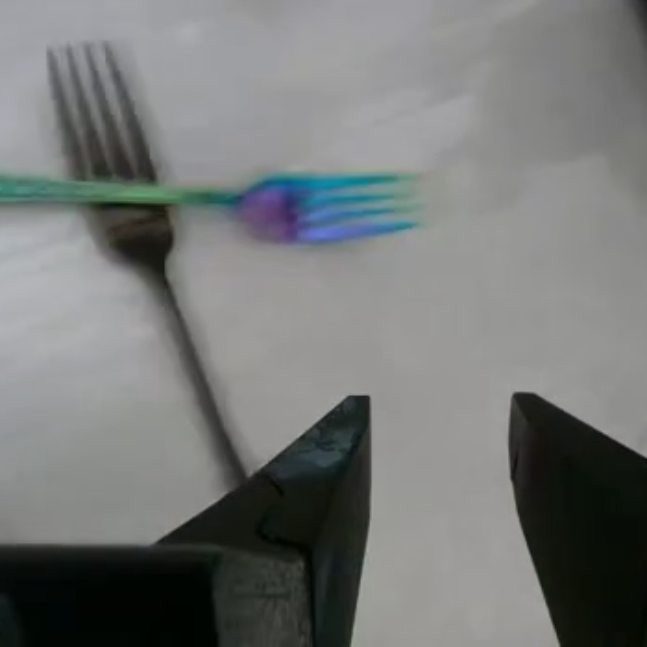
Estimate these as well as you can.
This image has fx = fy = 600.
From the camera's view, does the teal fork near (60, 189) add to the count of things on the gripper's left side? Format: JSON
Answer: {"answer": "yes"}
Suppose the black fork near (152, 259) and a cup placed at the exact middle of the image trade positions. Which way does the cup travel, left or right? Format: JSON
Answer: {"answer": "left"}
To tow the black fork near (152, 259) toward the nearer side edge of the picture, do you pull it left? Format: JSON
Answer: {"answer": "yes"}
